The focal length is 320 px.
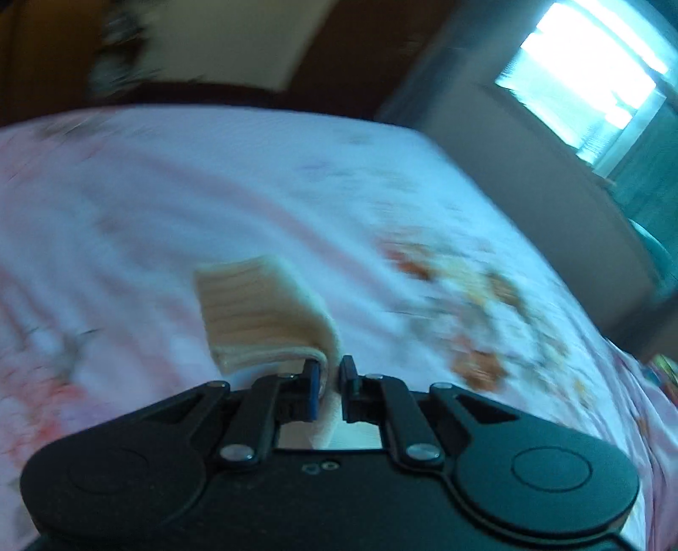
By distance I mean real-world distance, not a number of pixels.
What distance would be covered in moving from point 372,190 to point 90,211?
1.247 feet

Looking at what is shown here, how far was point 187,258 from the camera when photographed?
22.2cm

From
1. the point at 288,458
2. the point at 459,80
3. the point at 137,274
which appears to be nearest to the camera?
the point at 288,458

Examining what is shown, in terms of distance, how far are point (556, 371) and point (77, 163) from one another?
2.329ft

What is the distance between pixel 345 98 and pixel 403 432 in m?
2.119

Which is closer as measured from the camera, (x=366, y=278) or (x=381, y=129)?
(x=366, y=278)

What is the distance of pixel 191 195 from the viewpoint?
0.263m

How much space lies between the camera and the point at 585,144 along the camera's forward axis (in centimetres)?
122.8

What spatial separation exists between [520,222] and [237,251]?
168.8cm

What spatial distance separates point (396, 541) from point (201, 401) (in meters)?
0.064

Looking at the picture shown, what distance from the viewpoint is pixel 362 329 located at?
0.272 metres

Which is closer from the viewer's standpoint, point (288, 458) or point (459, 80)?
point (288, 458)

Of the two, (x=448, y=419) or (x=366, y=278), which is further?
(x=366, y=278)

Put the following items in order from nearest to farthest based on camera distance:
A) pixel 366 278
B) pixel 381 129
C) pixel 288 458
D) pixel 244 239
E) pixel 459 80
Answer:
pixel 288 458
pixel 244 239
pixel 366 278
pixel 381 129
pixel 459 80

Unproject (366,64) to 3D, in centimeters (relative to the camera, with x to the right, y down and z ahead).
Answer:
(22.3, -142.0, 163.8)

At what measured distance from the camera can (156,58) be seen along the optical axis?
1272mm

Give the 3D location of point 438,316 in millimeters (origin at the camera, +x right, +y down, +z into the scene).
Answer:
(120, 33, 340)

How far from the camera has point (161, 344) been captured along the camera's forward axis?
0.173 metres

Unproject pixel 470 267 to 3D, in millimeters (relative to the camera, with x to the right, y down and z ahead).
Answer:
(225, -32, 477)

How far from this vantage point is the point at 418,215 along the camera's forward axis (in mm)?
501

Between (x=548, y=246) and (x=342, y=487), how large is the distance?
1838 millimetres

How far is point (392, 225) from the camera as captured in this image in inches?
16.64

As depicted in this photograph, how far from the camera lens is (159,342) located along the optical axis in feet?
0.568
